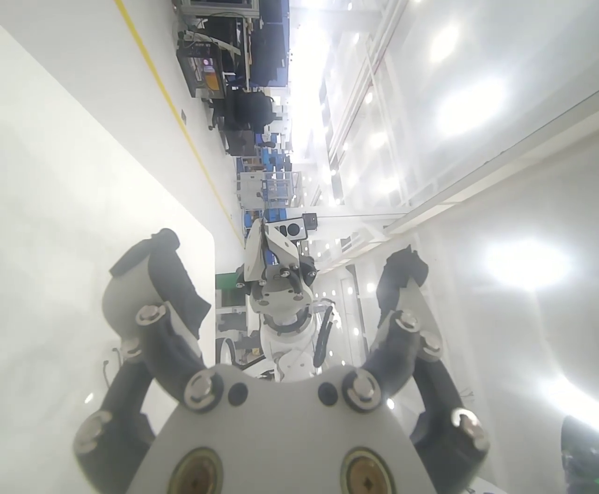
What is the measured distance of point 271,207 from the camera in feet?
18.210

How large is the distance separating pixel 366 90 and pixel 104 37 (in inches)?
210.97

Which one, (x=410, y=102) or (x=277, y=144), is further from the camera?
(x=277, y=144)

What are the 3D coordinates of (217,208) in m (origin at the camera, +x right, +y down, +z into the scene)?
(-1.181, -0.623, 3.504)

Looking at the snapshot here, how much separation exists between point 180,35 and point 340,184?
4.893m

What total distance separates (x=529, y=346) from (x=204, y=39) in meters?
5.027

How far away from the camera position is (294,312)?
265 millimetres

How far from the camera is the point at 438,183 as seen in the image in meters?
3.468

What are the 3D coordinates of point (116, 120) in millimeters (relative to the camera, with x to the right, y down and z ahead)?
(-1050, -766, 1281)

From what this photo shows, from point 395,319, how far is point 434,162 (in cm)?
433.7

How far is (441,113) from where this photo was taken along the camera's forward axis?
122.02 inches

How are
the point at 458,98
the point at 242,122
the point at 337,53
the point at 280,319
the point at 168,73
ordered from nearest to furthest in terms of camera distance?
1. the point at 280,319
2. the point at 168,73
3. the point at 458,98
4. the point at 242,122
5. the point at 337,53

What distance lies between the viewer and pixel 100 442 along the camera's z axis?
0.205 feet

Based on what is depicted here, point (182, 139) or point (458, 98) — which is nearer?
point (182, 139)

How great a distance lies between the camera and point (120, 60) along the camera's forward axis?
52.08 inches

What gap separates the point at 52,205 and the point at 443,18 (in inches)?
185.92

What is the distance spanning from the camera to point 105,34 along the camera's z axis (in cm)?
120.3

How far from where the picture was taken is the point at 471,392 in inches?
121.42

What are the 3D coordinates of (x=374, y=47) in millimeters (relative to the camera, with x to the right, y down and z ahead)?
(1827, -4180, 4414)

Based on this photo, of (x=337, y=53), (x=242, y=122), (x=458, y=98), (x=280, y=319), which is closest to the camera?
(x=280, y=319)

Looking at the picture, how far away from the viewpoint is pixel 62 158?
253 mm

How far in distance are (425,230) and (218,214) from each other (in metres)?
3.818

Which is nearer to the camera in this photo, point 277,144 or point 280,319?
point 280,319
